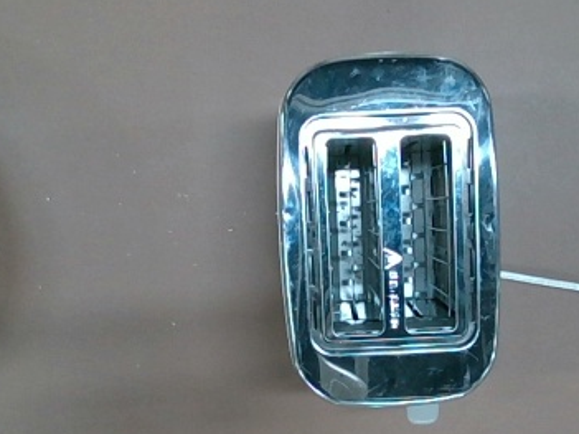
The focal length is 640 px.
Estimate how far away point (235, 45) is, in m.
0.608
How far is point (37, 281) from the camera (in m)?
0.635
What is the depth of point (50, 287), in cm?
63.5
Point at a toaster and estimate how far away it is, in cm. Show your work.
Position in the image: (388, 230)
Opposite edges: (375, 56), (405, 403)
Apparent span = sqrt((405 - 375)^2 + (403 - 56)^2) = 348 px
True span ≈ 24.4 cm
Distance from the camera = focal length * true span / apparent span = 640 * 24.4 / 348 = 44.9 cm
